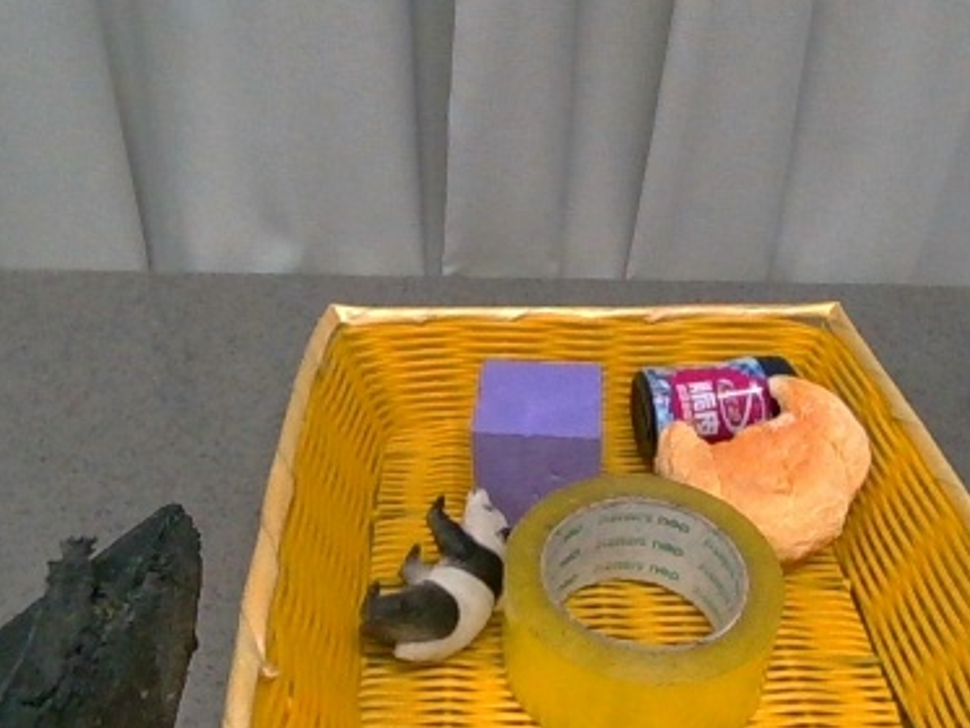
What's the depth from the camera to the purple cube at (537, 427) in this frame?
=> That's 451 mm.
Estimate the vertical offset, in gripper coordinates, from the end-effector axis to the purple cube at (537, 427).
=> Move the gripper 186 mm down.
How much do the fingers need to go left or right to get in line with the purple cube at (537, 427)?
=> Just about 6 mm left.
